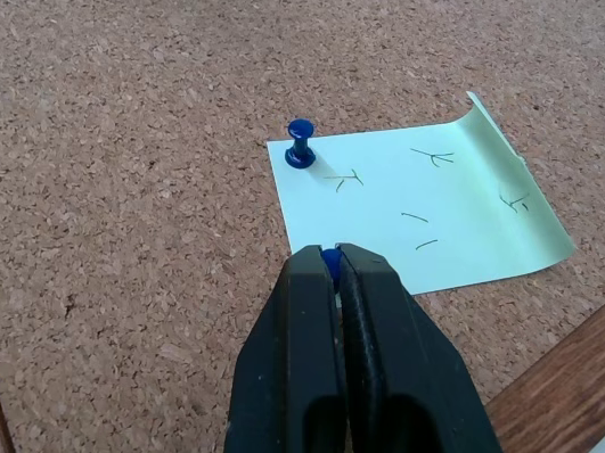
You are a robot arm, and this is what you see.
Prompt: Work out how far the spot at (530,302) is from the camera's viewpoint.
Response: 113 mm

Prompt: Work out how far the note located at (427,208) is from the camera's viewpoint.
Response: 122 mm

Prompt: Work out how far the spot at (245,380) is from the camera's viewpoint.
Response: 64 mm

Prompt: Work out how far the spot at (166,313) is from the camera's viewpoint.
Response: 99 mm

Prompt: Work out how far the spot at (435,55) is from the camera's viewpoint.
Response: 155 mm

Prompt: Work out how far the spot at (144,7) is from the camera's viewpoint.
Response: 148 mm

